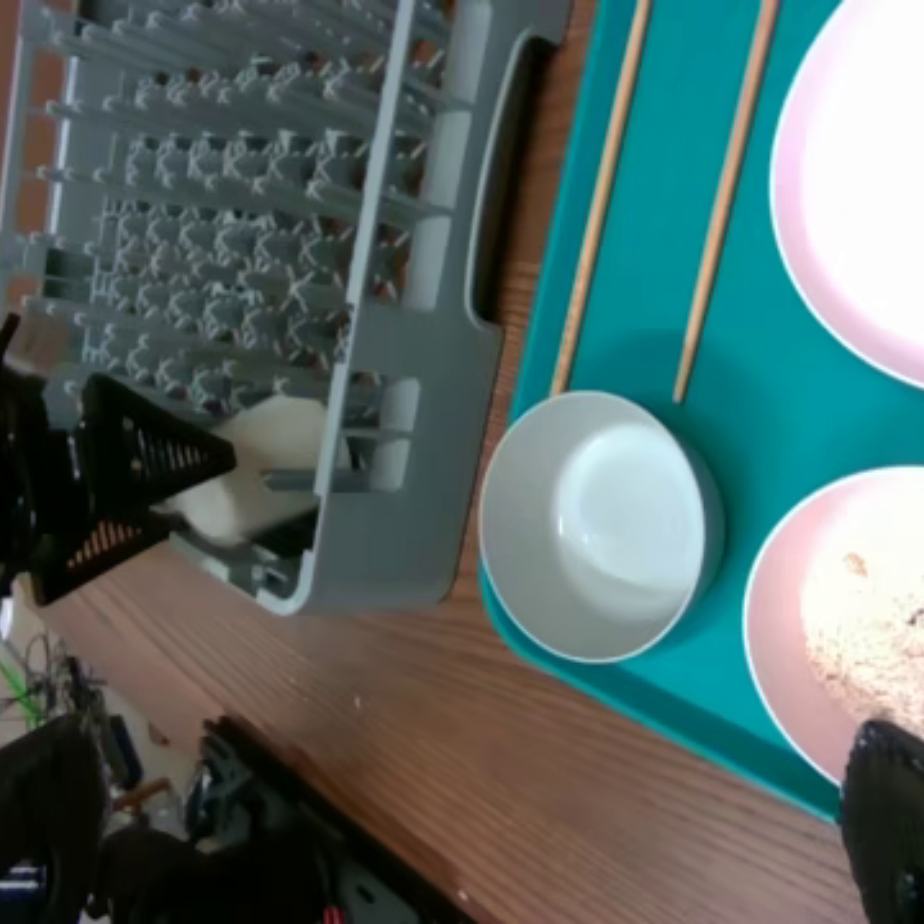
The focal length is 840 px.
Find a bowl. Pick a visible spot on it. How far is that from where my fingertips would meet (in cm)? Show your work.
Where the fingertips would meet: pixel (468, 764), depth ≈ 9.5 cm
Bowl: pixel (599, 509), depth ≈ 41.6 cm
Forward = object depth − fingertip depth = 41.6 − 9.5 = 32.1 cm
Right of the fingertips ≈ 6.4 cm
Down from the fingertips ≈ -0.9 cm
Total distance = √(forward² + right² + down²) = √(32.1² + 6.4² + (-0.9)²) = 32.7 cm
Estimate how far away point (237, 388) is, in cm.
59.2
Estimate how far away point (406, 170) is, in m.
0.410
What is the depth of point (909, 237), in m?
0.324
